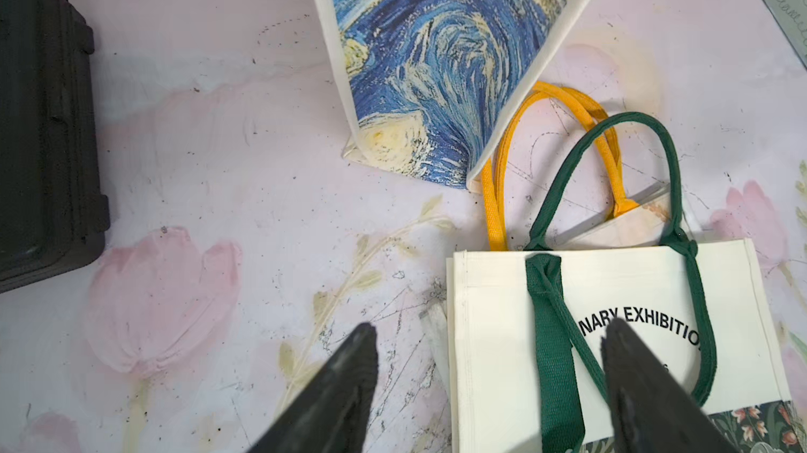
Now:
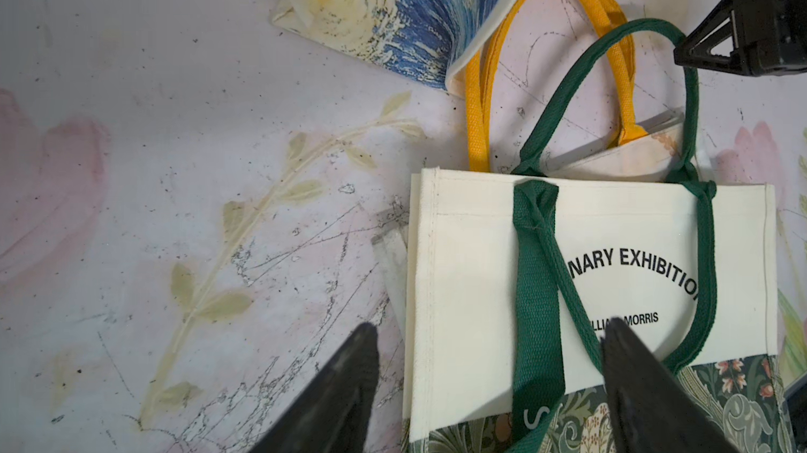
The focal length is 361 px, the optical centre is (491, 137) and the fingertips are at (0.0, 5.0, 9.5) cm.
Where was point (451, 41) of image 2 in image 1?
[468, 154]
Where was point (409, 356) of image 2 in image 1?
[455, 412]
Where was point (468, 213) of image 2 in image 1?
[491, 285]
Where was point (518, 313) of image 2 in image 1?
[539, 366]
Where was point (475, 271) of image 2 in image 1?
[500, 332]
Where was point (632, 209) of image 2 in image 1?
[628, 272]
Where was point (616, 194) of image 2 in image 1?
[612, 260]
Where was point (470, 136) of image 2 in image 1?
[489, 224]
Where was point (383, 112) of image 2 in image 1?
[422, 212]
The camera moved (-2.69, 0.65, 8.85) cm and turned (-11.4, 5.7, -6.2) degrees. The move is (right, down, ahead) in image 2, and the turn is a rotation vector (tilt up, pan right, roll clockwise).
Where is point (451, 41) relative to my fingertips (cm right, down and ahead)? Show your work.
Same point in image 1: (468, 154)
Lens distortion: small, but non-square pixels can throw off triangulation
Estimated depth ≈ 26.6 cm
Right of the camera ≈ -2.9 cm
Down from the camera ≈ -6.6 cm
From the fingertips = (right, down, depth) - fingertips = (-2.9, -6.6, 26.6) - (0.0, 5.0, 9.5) = (-2.9, -11.6, 17.1) cm
Would closing now pinch that exact spot? no
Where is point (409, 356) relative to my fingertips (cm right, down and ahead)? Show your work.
Same point in image 1: (455, 412)
Lens distortion: small, but non-square pixels can throw off triangulation
Estimated depth ≈ 23.0 cm
Right of the camera ≈ -5.2 cm
Down from the camera ≈ 13.1 cm
From the fingertips = (right, down, depth) - fingertips = (-5.2, 13.1, 23.0) - (0.0, 5.0, 9.5) = (-5.2, 8.1, 13.5) cm
Would closing now pinch that exact spot? no
